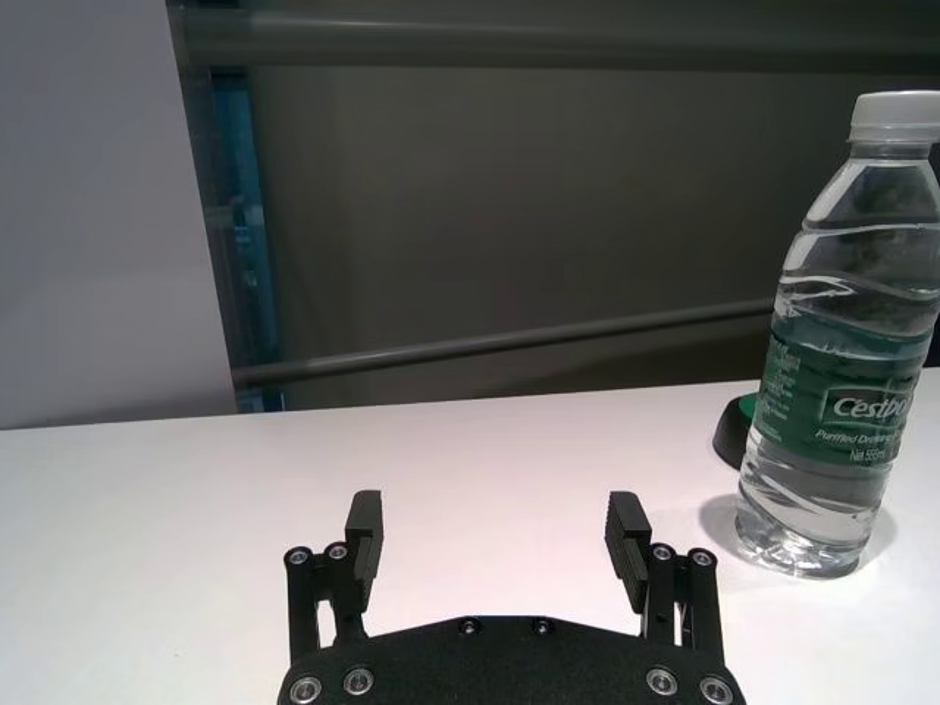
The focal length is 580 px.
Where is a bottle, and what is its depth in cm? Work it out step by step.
Position in the image: (843, 353)
Edge pixels: (788, 573), (911, 92)
Size in the image = sqrt((911 - 788)**2 + (573 - 92)**2) = 496 px
Actual size ~ 22.8 cm
Depth = focal length * actual size / size in the image = 580 * 22.8 / 496 = 26.7 cm
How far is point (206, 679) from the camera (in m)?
0.241
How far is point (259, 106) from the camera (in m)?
0.761
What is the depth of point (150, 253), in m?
0.441
